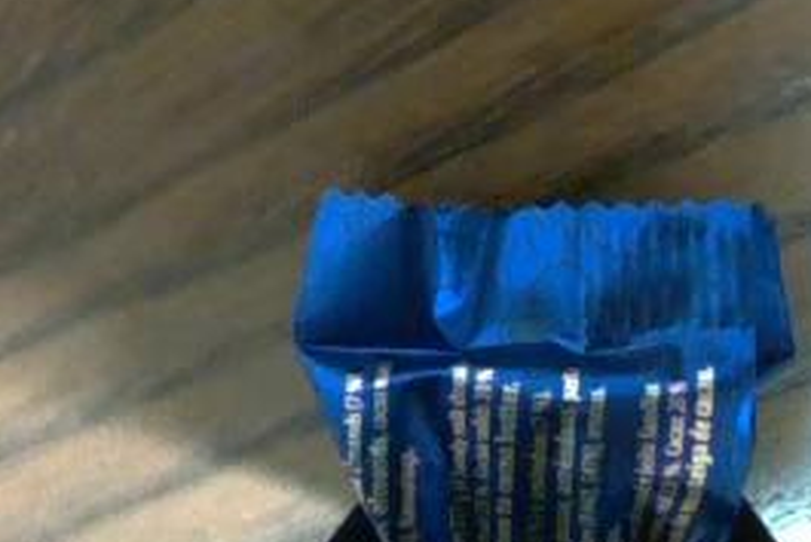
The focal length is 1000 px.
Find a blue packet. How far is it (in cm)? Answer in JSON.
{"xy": [540, 347], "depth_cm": 7.0}
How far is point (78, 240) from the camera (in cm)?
9.0
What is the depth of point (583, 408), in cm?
6.9
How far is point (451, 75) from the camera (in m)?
0.081
